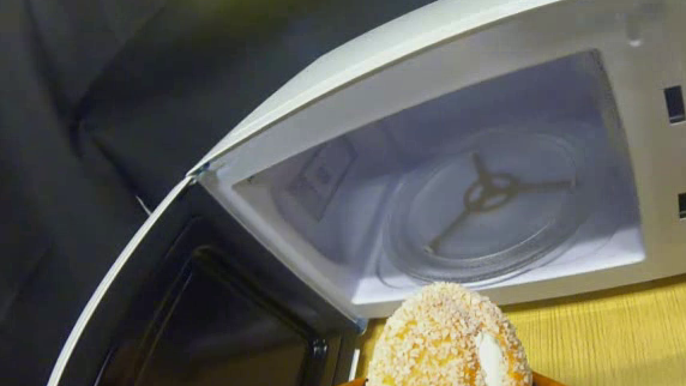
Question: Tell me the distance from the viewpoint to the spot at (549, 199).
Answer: 30.4 centimeters

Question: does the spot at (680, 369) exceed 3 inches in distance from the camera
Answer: yes

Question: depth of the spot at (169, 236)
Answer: 25.6 centimeters

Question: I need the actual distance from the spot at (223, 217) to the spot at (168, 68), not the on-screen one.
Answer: 54.6 centimeters

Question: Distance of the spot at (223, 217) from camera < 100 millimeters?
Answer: no

